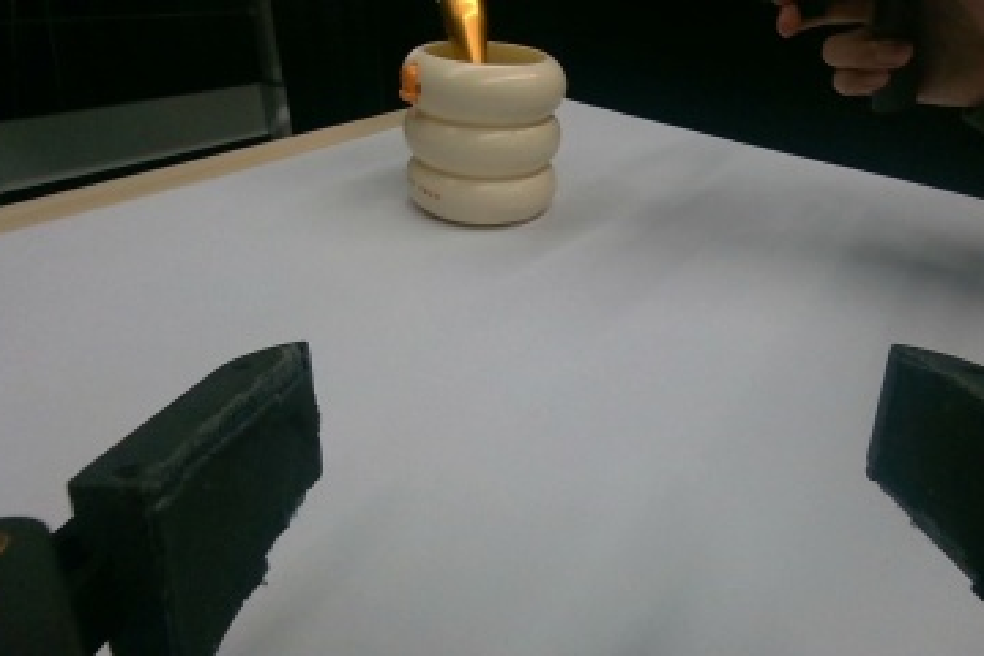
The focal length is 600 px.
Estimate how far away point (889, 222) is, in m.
0.453
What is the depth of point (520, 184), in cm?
37.7
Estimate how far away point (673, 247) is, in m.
0.390
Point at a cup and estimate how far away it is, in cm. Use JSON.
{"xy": [482, 129], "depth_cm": 35.2}
